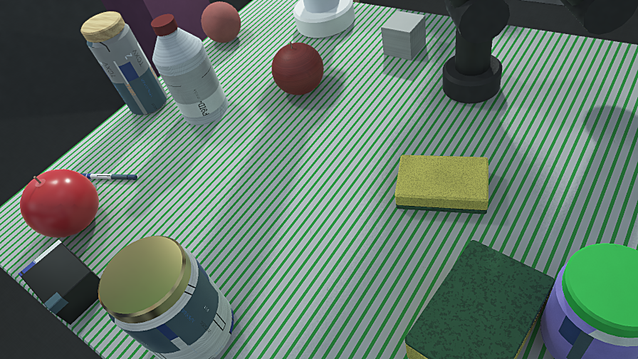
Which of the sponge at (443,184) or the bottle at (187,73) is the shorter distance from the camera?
the sponge
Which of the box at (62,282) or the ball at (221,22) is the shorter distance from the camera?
the box
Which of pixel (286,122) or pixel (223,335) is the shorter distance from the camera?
pixel (223,335)
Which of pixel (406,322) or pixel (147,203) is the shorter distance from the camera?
pixel (406,322)
